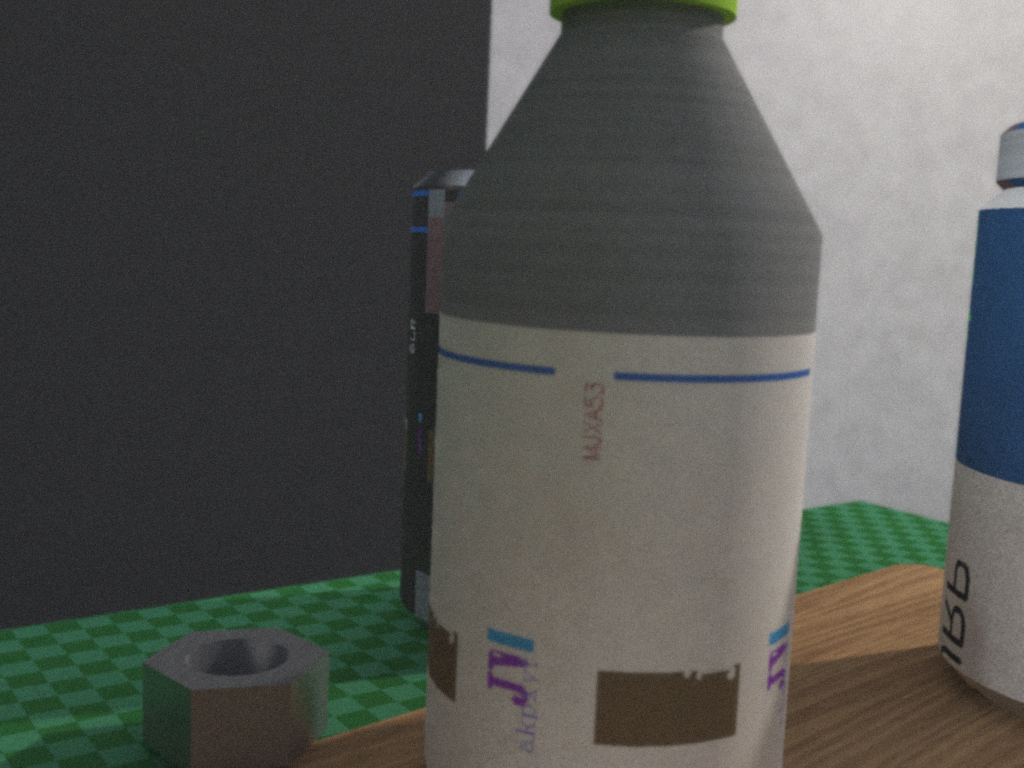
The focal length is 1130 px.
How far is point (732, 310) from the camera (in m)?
0.161
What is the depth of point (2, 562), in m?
0.597
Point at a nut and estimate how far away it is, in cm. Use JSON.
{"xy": [235, 706], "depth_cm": 21.6}
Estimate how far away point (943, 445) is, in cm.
305.9
